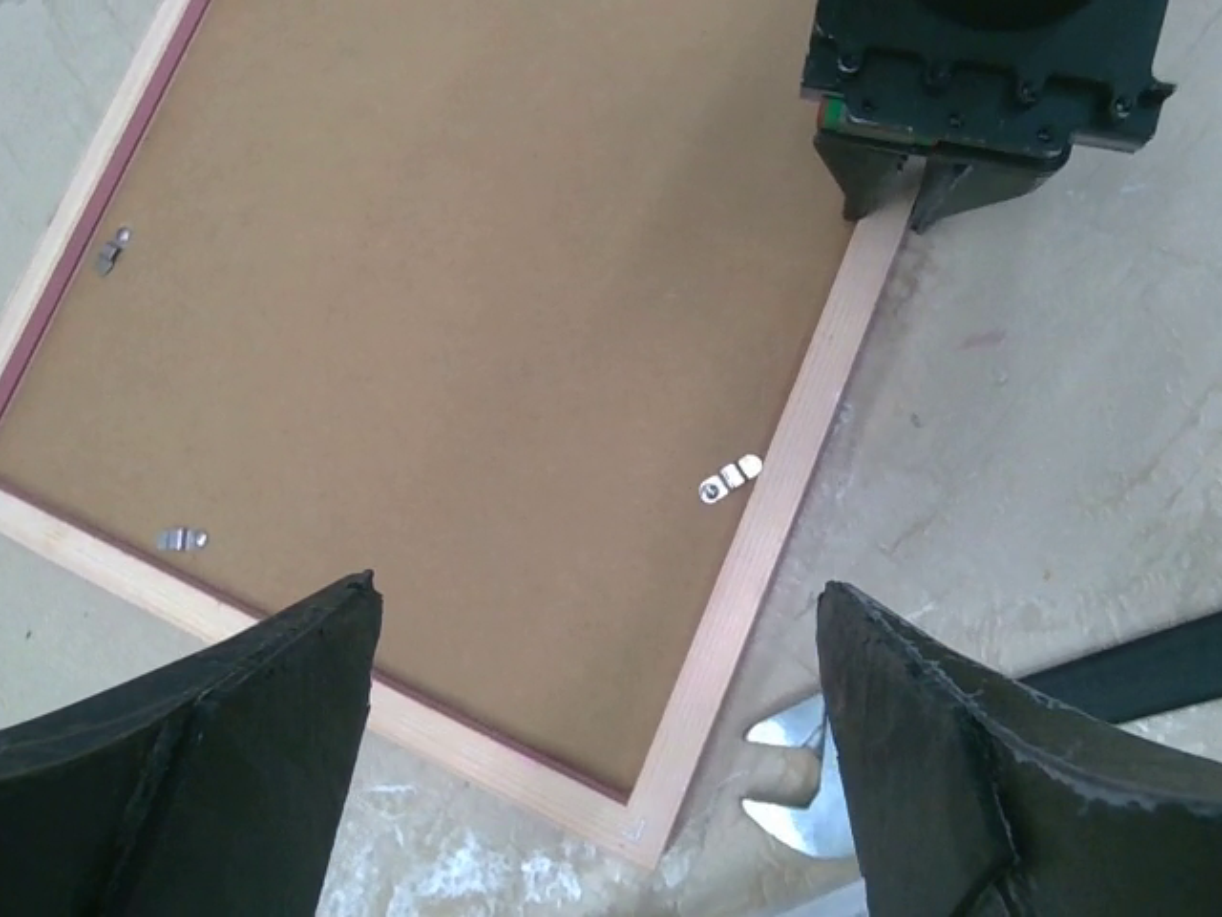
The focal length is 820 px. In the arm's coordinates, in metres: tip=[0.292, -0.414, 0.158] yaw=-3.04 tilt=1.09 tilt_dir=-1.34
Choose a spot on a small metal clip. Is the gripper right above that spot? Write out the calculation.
Small metal clip: at (115, 243)
Where the gripper would land: (708, 630)
Gap right in the image ≈ -0.257 m
Gap up in the image ≈ 0.166 m
Image right, in the arm's axes = (cos(yaw), sin(yaw)) = (cos(-3.04), sin(-3.04)) = (-0.995, -0.101)
Image up, in the arm's axes = (-sin(yaw), cos(yaw)) = (0.101, -0.995)
Move = gap right × image right + gap up × image up = -0.257 × (-0.995, -0.101) + 0.166 × (0.101, -0.995) = (0.272, -0.139) m
Target = tip + move = (0.292, -0.414) + (0.272, -0.139) = (0.564, -0.553) m
Length of the move = √(0.272² + (-0.139)²) = 0.305 m
Lined up (within 0.02 m)? 0.305 ≥ 0.02, so no
